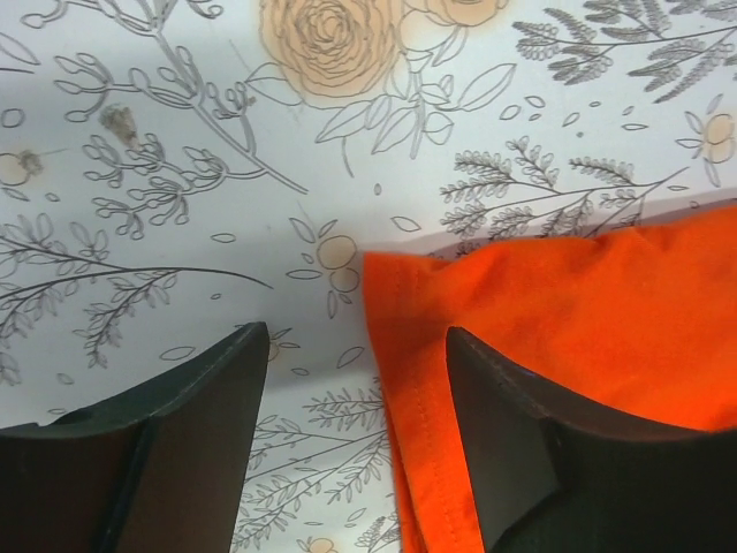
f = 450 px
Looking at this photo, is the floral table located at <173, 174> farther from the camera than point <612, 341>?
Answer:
No.
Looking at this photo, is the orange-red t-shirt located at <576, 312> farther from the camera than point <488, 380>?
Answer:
Yes.
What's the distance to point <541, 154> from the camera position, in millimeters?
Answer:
Around 147 mm.
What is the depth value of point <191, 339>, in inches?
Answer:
I'd say 5.8 in.
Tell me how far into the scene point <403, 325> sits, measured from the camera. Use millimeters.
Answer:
About 155 mm from the camera.
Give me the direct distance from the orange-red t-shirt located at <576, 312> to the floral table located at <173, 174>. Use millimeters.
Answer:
I get 141 mm.
